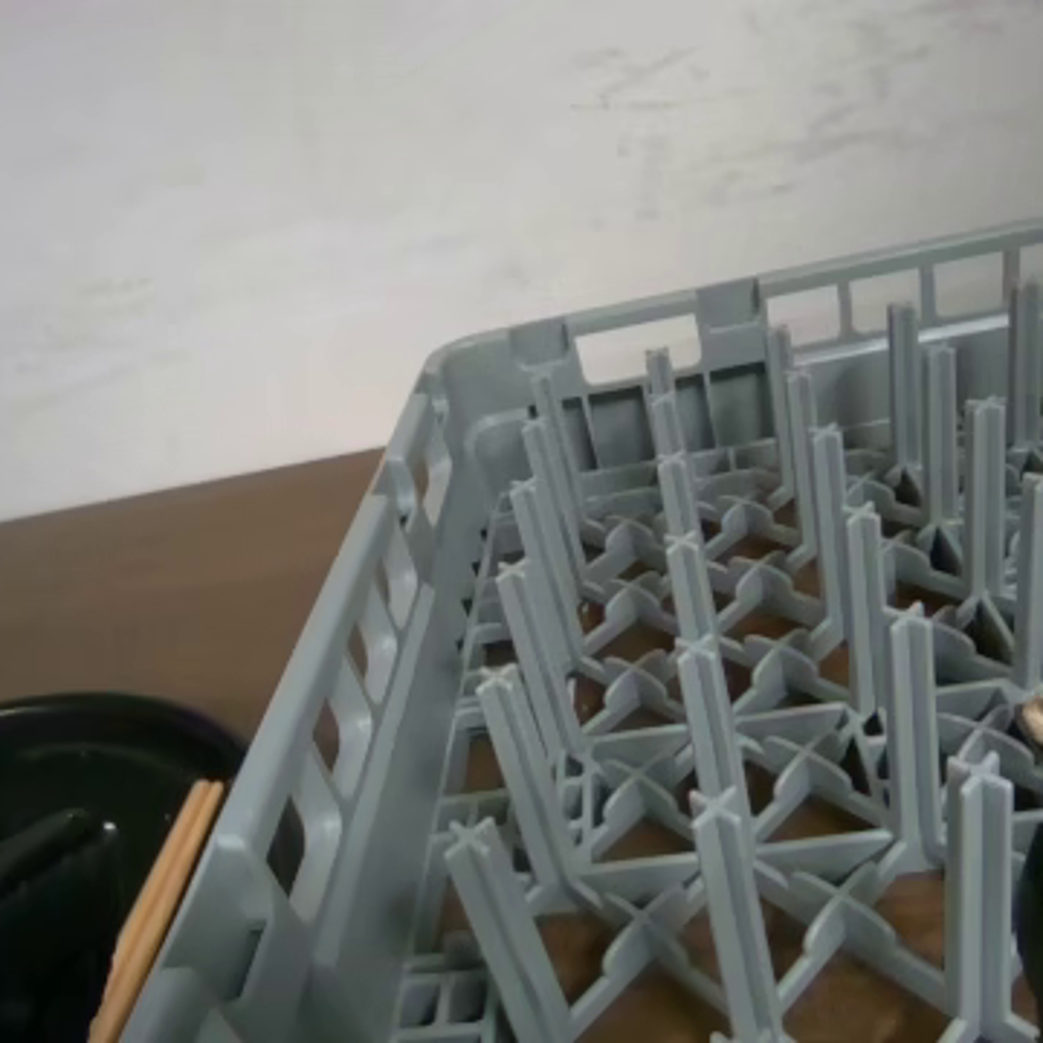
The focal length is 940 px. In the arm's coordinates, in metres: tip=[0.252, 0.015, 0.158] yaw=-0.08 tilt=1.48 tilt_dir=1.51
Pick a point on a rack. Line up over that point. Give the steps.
Rack: pixel (395, 580)
Where the gripper would land: below the picture
Gap right in the picture ≈ -0.082 m
Gap up in the picture ≈ 0.214 m
Picture right, in the arm's axes = (cos(yaw), sin(yaw)) = (cos(-0.08), sin(-0.08)) = (0.997, -0.080)
Picture up, in the arm's axes = (-sin(yaw), cos(yaw)) = (0.080, 0.997)
Move = gap right × picture right + gap up × picture up = -0.082 × (0.997, -0.080) + 0.214 × (0.080, 0.997) = (-0.065, 0.220) m
Target = tip + move = (0.252, 0.015) + (-0.065, 0.220) = (0.187, 0.235) m
Length of the move = √((-0.065)² + 0.220²) = 0.229 m
Already lined up (within 0.02 m)? 0.229 ≥ 0.02, so no
